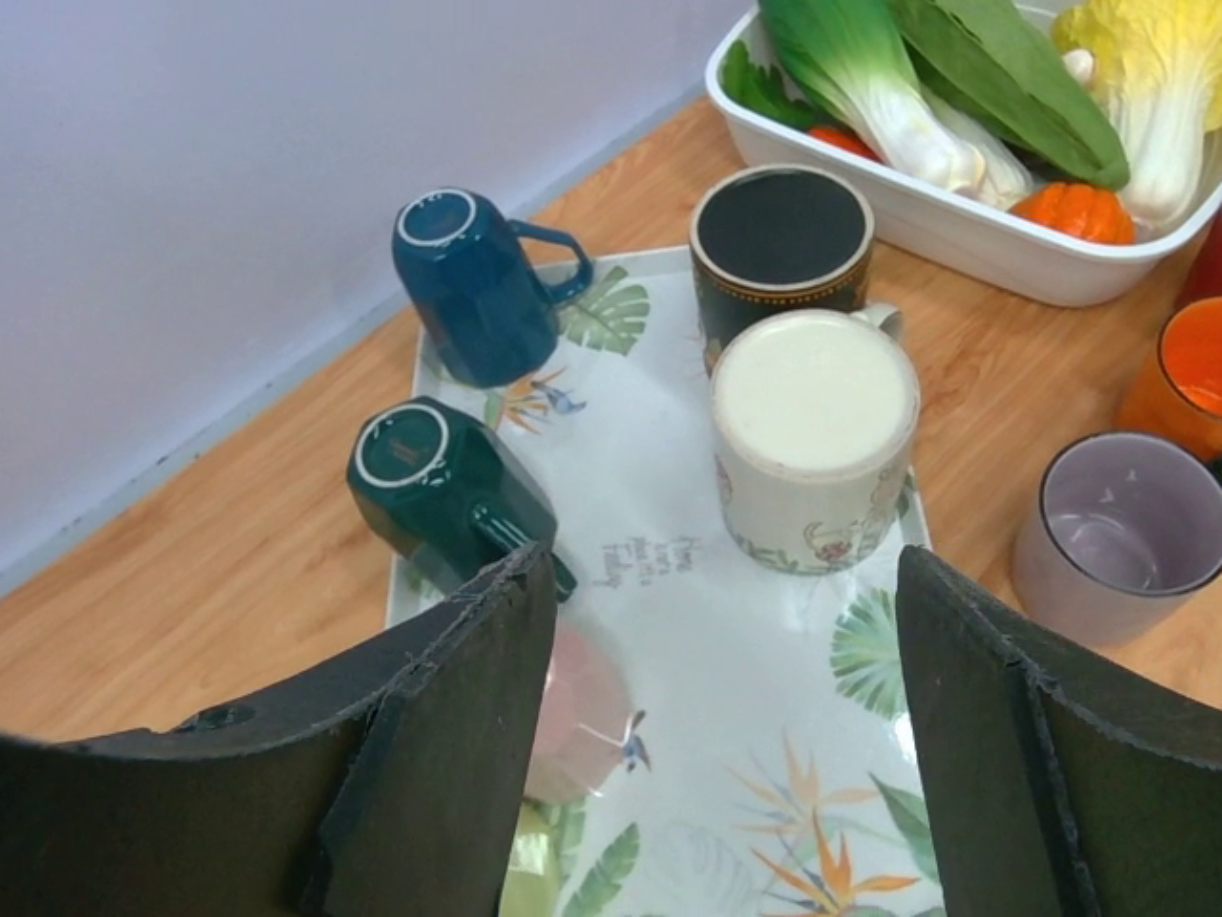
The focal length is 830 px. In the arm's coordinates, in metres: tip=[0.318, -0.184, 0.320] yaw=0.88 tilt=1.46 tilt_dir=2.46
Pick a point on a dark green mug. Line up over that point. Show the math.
Dark green mug: at (455, 505)
Going straight down, the gripper lands at: (796, 831)
Gap right in the picture: about -0.156 m
Gap up in the picture: about 0.133 m
Picture right, in the arm's axes = (cos(yaw), sin(yaw)) = (cos(0.88), sin(0.88)) = (0.637, 0.771)
Picture up, in the arm's axes = (-sin(yaw), cos(yaw)) = (-0.771, 0.637)
Move = gap right * picture right + gap up * picture up = -0.156 * (0.637, 0.771) + 0.133 * (-0.771, 0.637) = (-0.202, -0.036) m
Goal = tip + move = (0.318, -0.184) + (-0.202, -0.036) = (0.116, -0.220) m
Distance to move = sqrt((-0.202)^2 + (-0.036)^2) = 0.205 m
Already lined up (within 0.02 m)? 0.205 >= 0.02, so no
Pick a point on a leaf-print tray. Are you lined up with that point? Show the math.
Leaf-print tray: at (758, 816)
Going straight down, the gripper lands at: (796, 831)
Gap right in the picture: about -0.018 m
Gap up in the picture: about 0.007 m
Picture right, in the arm's axes = (cos(yaw), sin(yaw)) = (cos(0.88), sin(0.88)) = (0.637, 0.771)
Picture up, in the arm's axes = (-sin(yaw), cos(yaw)) = (-0.771, 0.637)
Move = gap right * picture right + gap up * picture up = -0.018 * (0.637, 0.771) + 0.007 * (-0.771, 0.637) = (-0.017, -0.009) m
Goal = tip + move = (0.318, -0.184) + (-0.017, -0.009) = (0.301, -0.193) m
Distance to move = sqrt((-0.017)^2 + (-0.009)^2) = 0.019 m
Lined up (within 0.02 m)? 0.019 < 0.02, so yes
